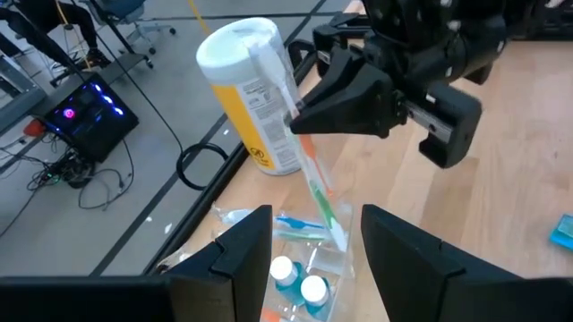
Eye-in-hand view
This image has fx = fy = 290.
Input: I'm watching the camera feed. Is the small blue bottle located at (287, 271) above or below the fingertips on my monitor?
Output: below
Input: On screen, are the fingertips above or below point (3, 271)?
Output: above
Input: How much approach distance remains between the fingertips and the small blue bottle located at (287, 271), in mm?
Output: 125 mm
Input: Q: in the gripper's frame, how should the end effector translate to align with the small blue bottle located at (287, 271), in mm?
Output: 12 mm to the left; 133 mm down
